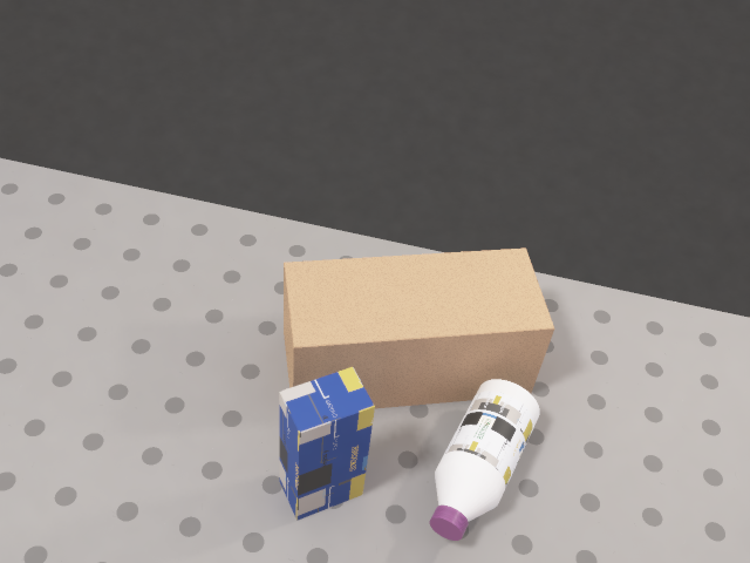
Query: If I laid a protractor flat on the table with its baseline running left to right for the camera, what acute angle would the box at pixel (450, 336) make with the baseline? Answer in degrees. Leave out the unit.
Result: 9
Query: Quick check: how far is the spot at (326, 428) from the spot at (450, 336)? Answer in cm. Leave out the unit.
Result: 16.1
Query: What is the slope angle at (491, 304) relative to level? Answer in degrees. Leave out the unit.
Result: 0
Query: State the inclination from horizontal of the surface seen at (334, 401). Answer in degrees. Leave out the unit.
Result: 0
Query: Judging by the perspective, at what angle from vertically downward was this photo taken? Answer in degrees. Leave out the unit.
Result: 42
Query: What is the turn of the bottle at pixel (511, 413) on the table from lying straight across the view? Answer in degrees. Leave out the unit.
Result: 63
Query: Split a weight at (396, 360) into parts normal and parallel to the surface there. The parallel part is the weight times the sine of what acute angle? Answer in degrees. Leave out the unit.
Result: 90
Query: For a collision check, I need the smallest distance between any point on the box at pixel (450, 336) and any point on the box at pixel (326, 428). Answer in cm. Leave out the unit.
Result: 4.9
